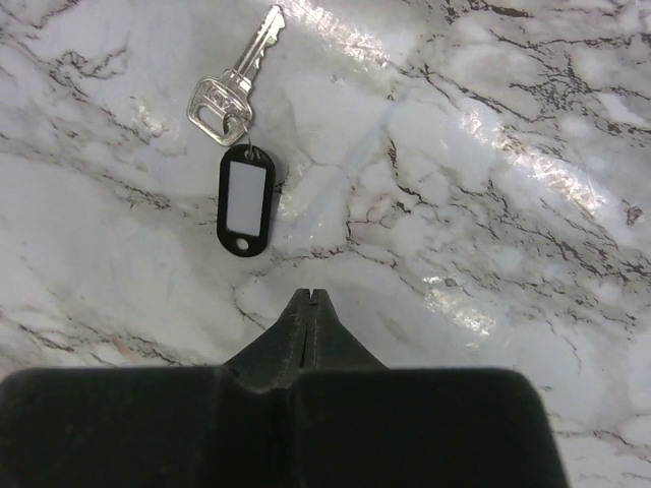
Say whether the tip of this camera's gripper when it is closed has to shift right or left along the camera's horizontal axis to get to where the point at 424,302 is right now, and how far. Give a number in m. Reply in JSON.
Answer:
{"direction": "right", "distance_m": 0.047}

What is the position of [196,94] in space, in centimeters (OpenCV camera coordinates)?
(-5.1, -5.9, 15.3)

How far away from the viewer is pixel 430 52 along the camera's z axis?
0.452ft

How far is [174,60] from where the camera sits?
5.91 inches

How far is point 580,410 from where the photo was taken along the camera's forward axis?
0.175 meters

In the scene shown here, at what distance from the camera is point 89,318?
195mm

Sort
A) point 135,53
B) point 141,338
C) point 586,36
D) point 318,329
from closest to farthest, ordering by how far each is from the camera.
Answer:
1. point 318,329
2. point 586,36
3. point 135,53
4. point 141,338

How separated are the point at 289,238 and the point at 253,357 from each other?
8.6 centimetres

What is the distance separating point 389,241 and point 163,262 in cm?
10.1

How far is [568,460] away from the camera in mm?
184

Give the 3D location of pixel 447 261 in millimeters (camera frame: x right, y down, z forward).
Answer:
(48, 6, 161)

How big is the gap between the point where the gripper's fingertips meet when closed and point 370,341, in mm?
44

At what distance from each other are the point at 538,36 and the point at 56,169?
196 millimetres

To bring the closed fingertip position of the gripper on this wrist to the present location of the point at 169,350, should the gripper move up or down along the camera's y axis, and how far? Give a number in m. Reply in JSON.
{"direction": "down", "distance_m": 0.031}

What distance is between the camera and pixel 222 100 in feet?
0.500

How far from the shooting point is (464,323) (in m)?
0.169

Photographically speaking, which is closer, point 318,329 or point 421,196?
point 318,329

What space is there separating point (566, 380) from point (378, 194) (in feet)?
0.378

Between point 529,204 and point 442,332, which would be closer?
point 529,204

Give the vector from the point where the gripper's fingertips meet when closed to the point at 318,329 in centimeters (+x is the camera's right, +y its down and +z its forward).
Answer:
(0.4, 0.2, -4.6)

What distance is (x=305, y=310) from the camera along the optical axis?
120 mm

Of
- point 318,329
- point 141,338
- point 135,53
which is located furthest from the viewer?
point 141,338

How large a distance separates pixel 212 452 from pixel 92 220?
0.173 metres

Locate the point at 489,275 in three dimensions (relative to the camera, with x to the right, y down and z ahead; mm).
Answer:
(65, 12, 160)

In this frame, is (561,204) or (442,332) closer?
(561,204)

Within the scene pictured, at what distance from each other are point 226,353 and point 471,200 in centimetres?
13.0

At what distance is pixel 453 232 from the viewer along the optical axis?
6.18 inches
